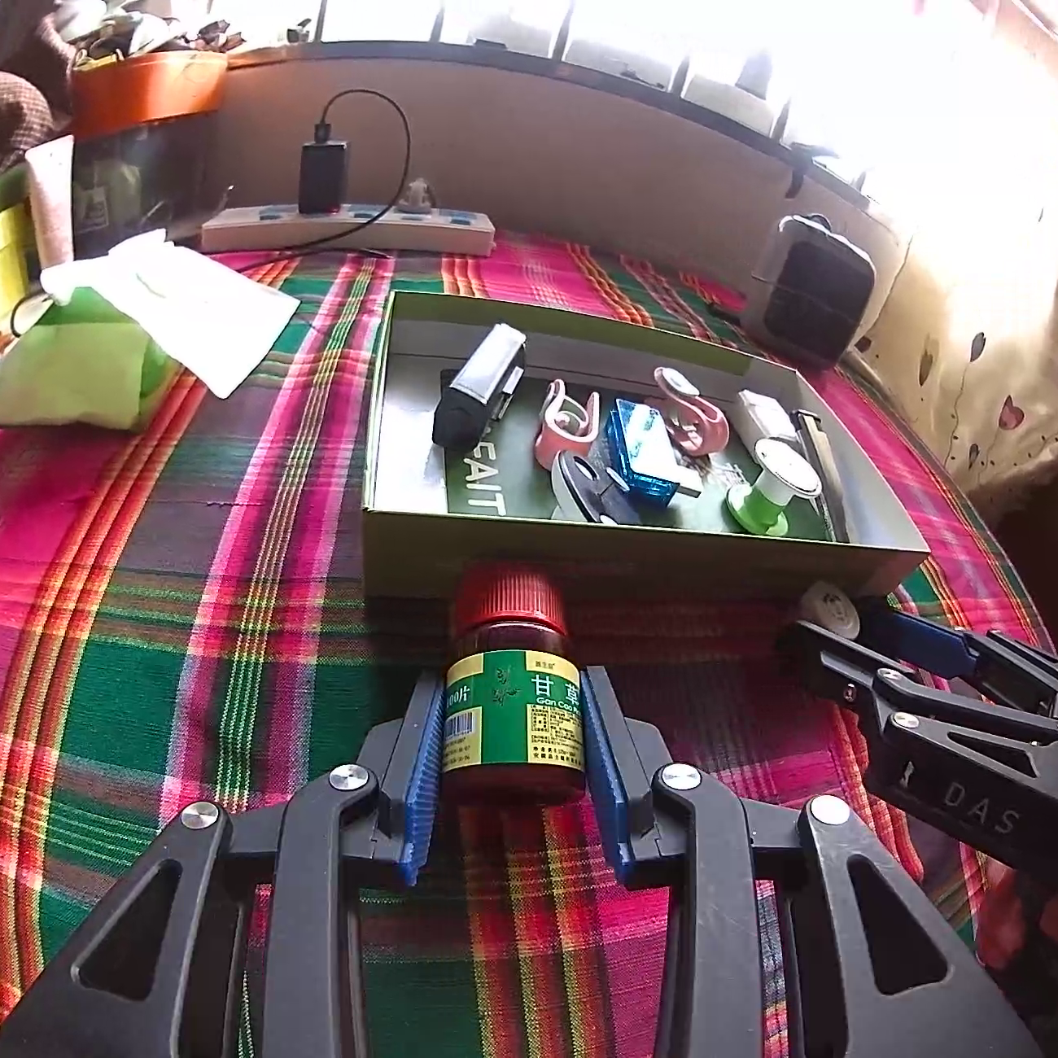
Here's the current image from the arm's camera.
The true width of the brown medicine bottle is 0.030 m.
The distance from the camera to the brown medicine bottle comes out to 0.095 m.
